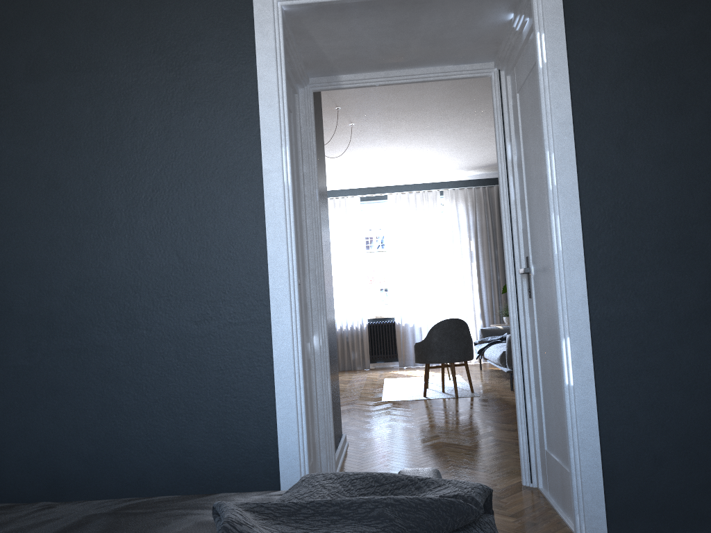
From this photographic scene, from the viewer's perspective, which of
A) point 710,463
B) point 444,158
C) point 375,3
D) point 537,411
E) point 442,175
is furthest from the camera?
point 442,175

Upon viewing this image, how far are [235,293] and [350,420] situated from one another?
10.7 feet

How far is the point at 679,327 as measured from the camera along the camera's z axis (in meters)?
2.26

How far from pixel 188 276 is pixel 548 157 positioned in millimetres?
1447

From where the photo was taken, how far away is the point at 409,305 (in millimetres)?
9741

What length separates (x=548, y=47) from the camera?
2310mm

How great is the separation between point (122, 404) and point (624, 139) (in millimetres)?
2157

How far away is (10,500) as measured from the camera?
7.81 feet

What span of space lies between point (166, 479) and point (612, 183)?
2022 millimetres

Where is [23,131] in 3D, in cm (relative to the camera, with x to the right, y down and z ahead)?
(-132, -58, 245)

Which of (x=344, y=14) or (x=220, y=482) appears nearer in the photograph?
(x=220, y=482)

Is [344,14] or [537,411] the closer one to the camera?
[344,14]

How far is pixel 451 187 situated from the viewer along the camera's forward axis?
1001 cm

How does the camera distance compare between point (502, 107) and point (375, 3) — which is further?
point (502, 107)

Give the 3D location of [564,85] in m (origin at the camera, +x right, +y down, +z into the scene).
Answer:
(0.78, -0.71, 2.30)

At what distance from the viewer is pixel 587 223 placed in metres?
2.30

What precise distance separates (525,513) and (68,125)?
2552 mm

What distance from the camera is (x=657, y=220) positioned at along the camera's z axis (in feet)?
7.49

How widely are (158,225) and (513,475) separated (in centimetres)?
231

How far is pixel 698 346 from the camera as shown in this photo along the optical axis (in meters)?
2.25

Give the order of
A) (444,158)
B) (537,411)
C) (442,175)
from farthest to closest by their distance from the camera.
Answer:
(442,175) > (444,158) > (537,411)

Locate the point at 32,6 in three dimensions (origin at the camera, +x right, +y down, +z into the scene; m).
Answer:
(-1.30, -1.09, 2.48)

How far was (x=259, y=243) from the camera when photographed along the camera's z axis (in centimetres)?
237
